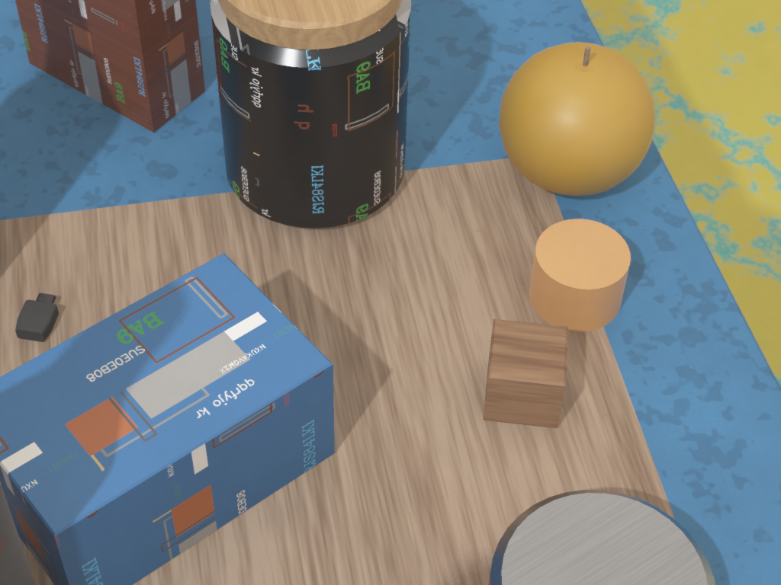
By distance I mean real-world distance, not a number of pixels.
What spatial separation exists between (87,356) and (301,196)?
0.151 meters

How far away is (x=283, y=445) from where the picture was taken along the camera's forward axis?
22.58 inches

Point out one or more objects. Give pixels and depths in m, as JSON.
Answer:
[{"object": "cube", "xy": [525, 373], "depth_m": 0.597}, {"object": "cylinder", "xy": [579, 274], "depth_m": 0.636}]

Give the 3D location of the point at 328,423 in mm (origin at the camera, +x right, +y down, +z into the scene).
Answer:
(-26, 54, 587)

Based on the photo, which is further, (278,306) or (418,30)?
(418,30)

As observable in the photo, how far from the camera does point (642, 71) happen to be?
1.795m

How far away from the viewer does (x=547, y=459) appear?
1.994ft

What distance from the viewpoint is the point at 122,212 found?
0.696m

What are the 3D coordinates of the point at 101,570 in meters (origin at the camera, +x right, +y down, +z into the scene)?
(-0.110, 0.106, 0.542)

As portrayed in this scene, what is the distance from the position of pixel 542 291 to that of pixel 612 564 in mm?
152

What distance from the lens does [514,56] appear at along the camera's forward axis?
0.779 metres

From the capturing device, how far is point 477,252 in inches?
26.94

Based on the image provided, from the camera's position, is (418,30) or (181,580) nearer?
(181,580)

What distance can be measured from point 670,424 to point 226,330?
0.654ft

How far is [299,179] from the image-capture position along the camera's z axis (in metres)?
0.659

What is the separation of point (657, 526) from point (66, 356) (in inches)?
9.40

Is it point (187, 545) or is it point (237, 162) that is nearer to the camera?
point (187, 545)

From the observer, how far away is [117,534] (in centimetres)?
53.3
